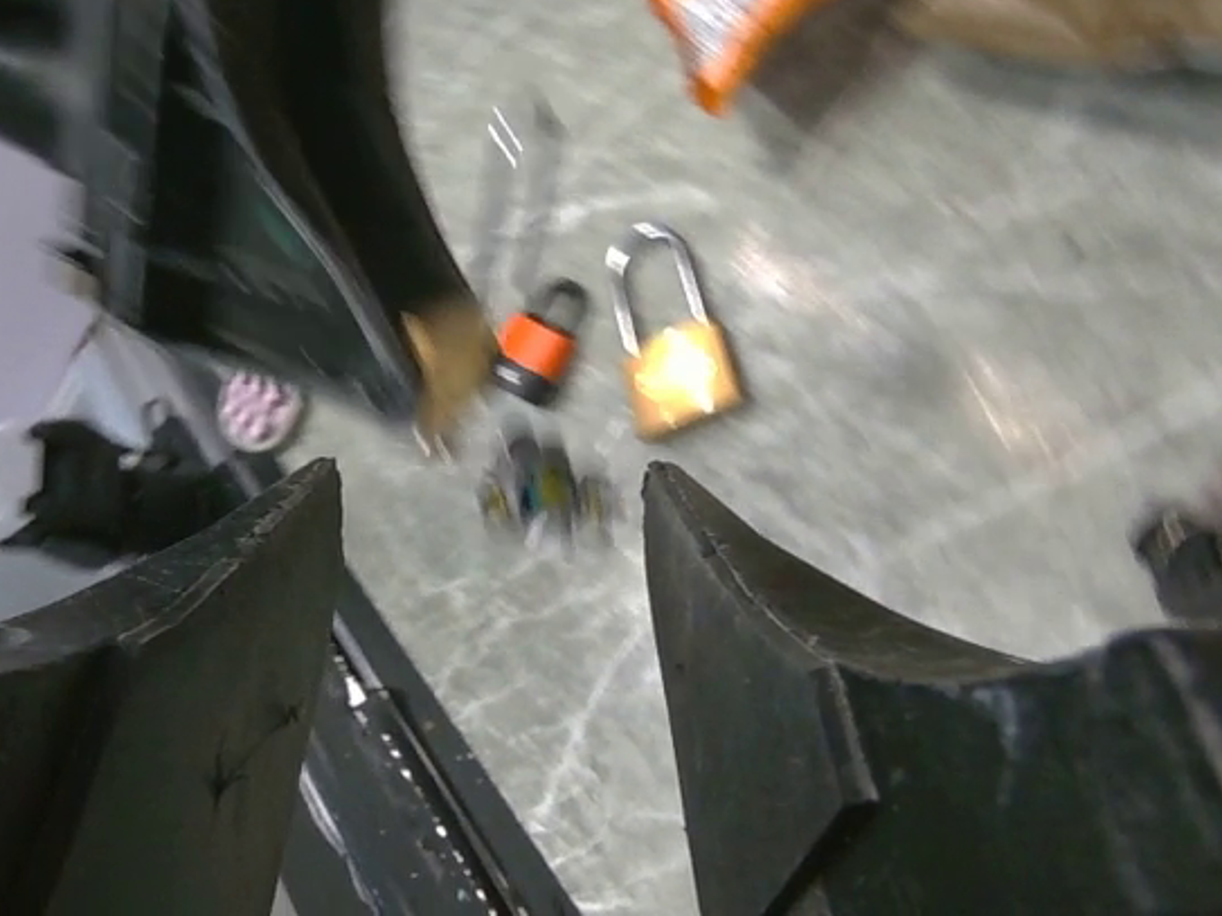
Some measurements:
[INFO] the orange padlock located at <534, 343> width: 0.044 meters.
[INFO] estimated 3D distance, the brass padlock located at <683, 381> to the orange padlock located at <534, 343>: 0.095 meters.
